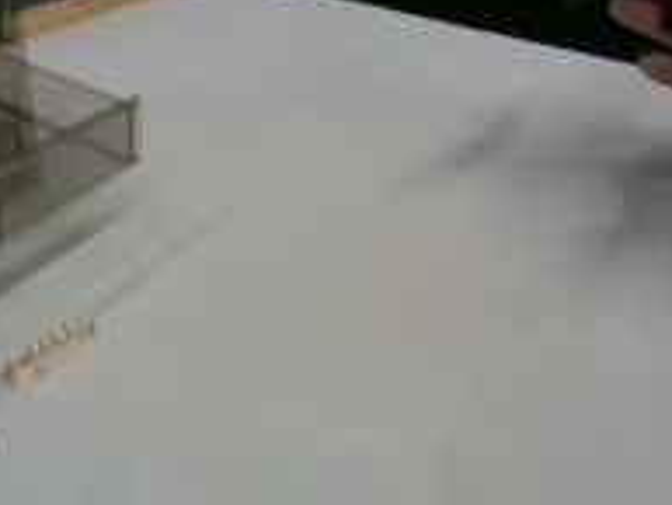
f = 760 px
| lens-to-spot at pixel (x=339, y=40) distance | 56.6 cm. |
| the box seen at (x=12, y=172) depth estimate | 25.1 cm. |
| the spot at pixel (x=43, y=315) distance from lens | 28.2 cm. |
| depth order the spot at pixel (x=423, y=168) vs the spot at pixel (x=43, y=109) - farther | The spot at pixel (x=423, y=168). |
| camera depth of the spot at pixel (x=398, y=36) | 58.6 cm. |
